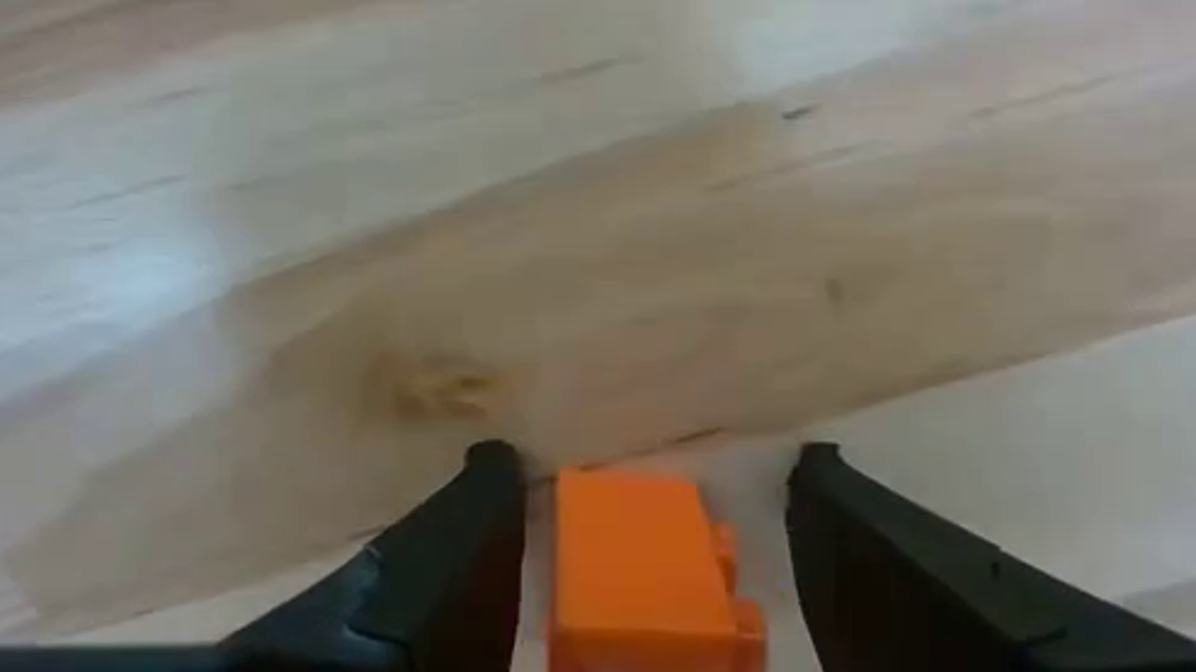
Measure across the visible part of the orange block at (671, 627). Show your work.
Real span ≈ 2.2 cm
Edge pixels: (552, 622), (763, 632)
Span in the image = √((763 - 552)² + (632 - 622)²) = 211 px
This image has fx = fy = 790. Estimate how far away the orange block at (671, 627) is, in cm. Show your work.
Depth = focal length × real span / span in the image = 790 × 2.2 / 211 = 8.2 cm
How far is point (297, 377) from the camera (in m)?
0.101
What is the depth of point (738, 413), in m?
0.104
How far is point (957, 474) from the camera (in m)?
0.108
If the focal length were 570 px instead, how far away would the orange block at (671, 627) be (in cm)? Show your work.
Depth = focal length × real span / span in the image = 570 × 2.2 / 211 = 5.9 cm
